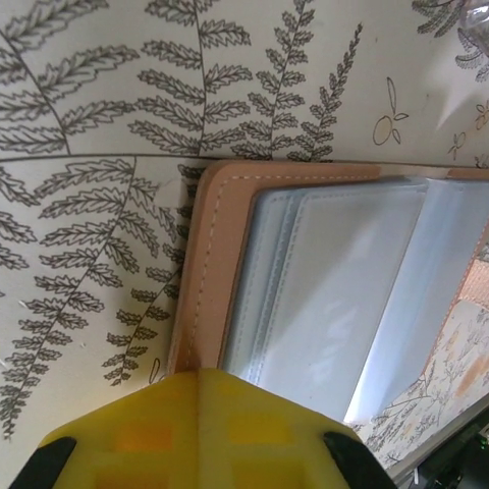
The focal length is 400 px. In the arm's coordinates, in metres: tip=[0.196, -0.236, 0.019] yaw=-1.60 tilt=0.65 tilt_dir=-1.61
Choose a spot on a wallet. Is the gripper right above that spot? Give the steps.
Wallet: pixel (325, 269)
Going straight down, the gripper lands at: (184, 375)
Gap right in the picture ≈ 0.037 m
Gap up in the picture ≈ 0.021 m
Picture right, in the arm's axes = (cos(yaw), sin(yaw)) = (cos(-1.60), sin(-1.60)) = (-0.029, -1.000)
Picture up, in the arm's axes = (-sin(yaw), cos(yaw)) = (1.000, -0.029)
Move = gap right · picture right + gap up · picture up = 0.037 · (-0.029, -1.000) + 0.021 · (1.000, -0.029) = (0.020, -0.038) m
Target = tip + move = (0.196, -0.236) + (0.020, -0.038) = (0.216, -0.274) m
Distance to move = √(0.020² + (-0.038)²) = 0.043 m
Lined up (within 0.02 m)? 0.043 ≥ 0.02, so no
